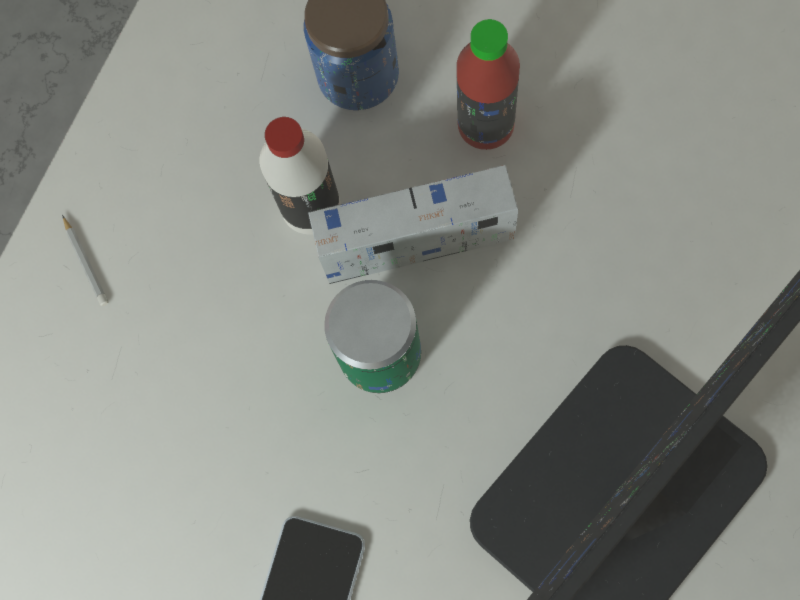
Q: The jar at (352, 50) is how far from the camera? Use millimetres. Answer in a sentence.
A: In this image, the depth of the jar at (352, 50) is roughly 970 mm.
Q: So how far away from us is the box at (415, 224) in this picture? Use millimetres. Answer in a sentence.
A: The distance from the camera to the box at (415, 224) is 961 mm.
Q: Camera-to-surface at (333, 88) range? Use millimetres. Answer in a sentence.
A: The distance between the lens and the surface at (333, 88) is 1041 mm.
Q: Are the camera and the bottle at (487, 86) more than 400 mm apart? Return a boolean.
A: true
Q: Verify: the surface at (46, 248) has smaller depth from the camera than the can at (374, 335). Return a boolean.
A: false
